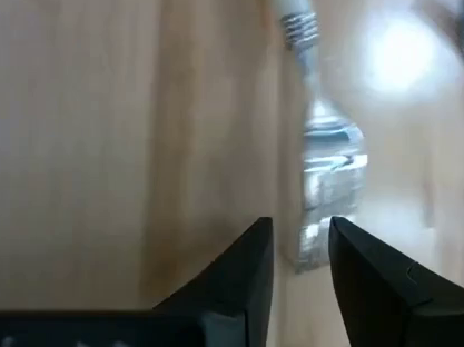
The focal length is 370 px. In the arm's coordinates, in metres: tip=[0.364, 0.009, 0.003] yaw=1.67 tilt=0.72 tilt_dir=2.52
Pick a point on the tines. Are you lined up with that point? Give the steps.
Tines: at (324, 182)
Going straight down, the gripper lands at: (282, 237)
Error right in the image: about 0.011 m
Error up in the image: about 0.019 m
Image right, in the arm's axes = (cos(yaw), sin(yaw)) = (cos(1.67), sin(1.67)) = (-0.099, 0.995)
Image up, in the arm's axes = (-sin(yaw), cos(yaw)) = (-0.995, -0.099)
Move = error right * image right + error up * image up = 0.011 * (-0.099, 0.995) + 0.019 * (-0.995, -0.099) = (-0.020, 0.009) m
Goal = tip + move = (0.364, 0.009) + (-0.020, 0.009) = (0.344, 0.018) m
Length of the move = sqrt((-0.020)^2 + 0.009^2) = 0.022 m
Lined up (within 0.02 m)? 0.022 >= 0.02, so no
